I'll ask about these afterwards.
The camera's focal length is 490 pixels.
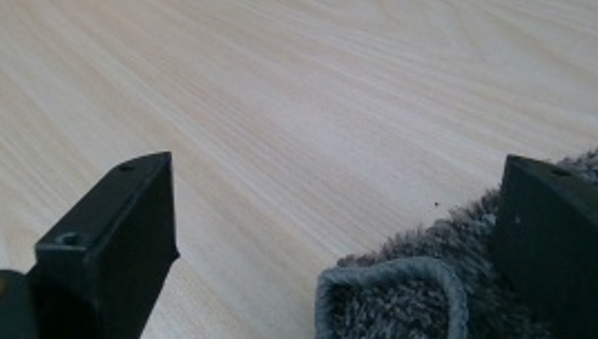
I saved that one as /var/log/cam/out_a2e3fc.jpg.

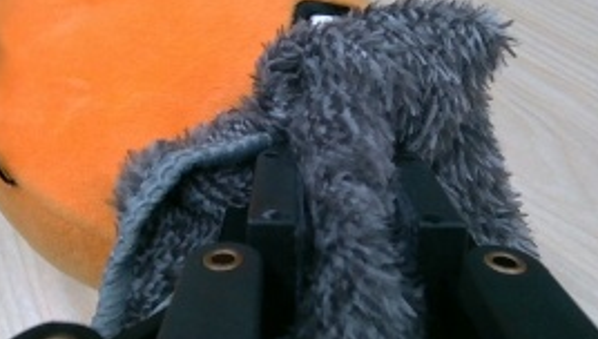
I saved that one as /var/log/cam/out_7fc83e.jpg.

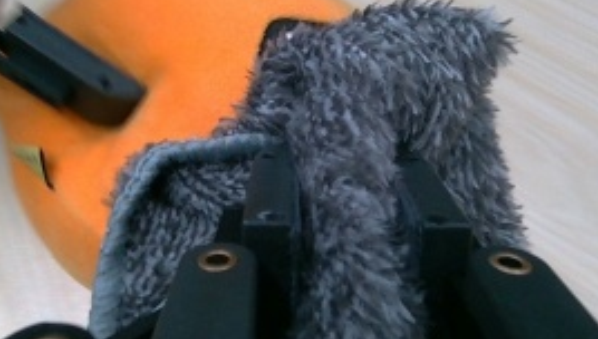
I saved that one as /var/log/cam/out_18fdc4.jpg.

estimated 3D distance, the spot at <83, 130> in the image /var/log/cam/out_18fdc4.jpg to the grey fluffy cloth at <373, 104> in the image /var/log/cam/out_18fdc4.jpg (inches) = 2.9
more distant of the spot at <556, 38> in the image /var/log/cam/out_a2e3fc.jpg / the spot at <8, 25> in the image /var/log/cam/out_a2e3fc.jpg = spot at <8, 25> in the image /var/log/cam/out_a2e3fc.jpg
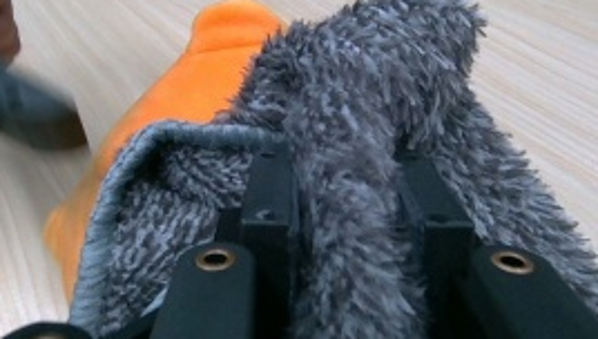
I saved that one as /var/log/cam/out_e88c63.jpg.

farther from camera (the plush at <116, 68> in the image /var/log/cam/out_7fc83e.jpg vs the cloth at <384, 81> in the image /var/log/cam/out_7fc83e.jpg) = plush
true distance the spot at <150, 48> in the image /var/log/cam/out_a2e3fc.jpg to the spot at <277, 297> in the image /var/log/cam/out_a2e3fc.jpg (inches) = 5.5
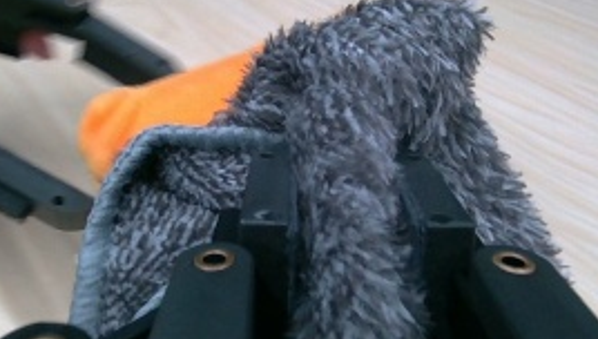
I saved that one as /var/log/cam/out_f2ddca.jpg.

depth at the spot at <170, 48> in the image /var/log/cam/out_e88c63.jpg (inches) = 12.7
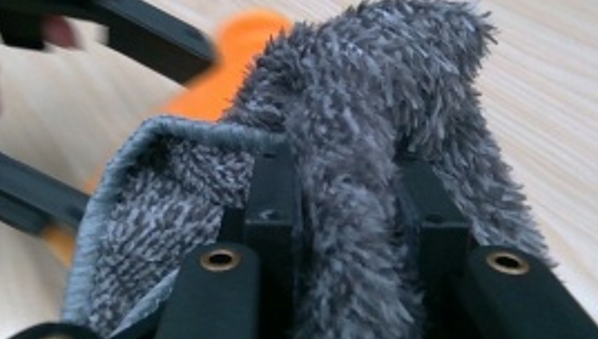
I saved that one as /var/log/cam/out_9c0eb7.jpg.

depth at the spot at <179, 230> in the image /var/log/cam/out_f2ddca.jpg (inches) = 3.8
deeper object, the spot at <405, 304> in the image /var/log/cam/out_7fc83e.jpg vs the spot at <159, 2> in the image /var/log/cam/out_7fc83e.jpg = spot at <159, 2> in the image /var/log/cam/out_7fc83e.jpg
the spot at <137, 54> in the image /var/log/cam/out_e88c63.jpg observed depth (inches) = 12.5
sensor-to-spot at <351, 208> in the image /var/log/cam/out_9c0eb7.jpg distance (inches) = 3.2
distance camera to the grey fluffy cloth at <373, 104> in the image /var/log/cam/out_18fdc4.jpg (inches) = 3.6
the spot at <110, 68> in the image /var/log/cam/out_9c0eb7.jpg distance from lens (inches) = 12.1
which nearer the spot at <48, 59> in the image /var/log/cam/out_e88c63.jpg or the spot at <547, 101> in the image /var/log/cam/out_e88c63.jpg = spot at <547, 101> in the image /var/log/cam/out_e88c63.jpg
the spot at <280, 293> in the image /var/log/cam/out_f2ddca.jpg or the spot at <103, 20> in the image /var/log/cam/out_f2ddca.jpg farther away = spot at <103, 20> in the image /var/log/cam/out_f2ddca.jpg
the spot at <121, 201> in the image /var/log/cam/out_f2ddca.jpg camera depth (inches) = 4.2
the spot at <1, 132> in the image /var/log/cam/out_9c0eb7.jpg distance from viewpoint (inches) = 10.6
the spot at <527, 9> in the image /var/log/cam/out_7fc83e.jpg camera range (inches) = 10.2
